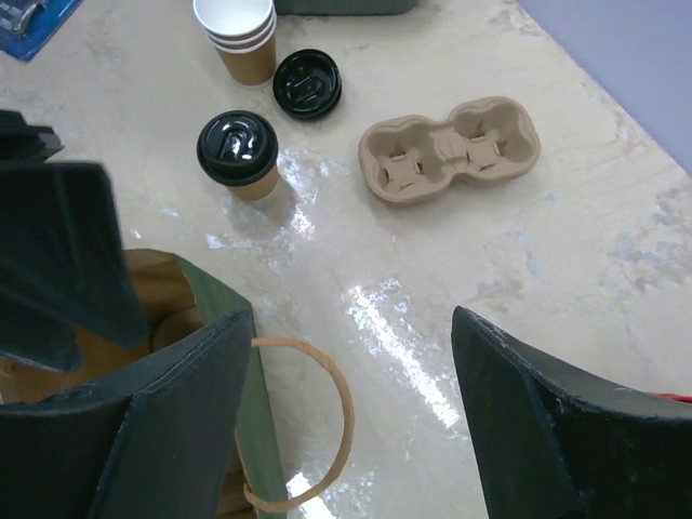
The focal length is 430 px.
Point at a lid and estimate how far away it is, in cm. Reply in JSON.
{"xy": [306, 78], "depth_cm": 56.4}
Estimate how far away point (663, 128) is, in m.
0.563
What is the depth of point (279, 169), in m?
0.559
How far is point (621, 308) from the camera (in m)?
0.529
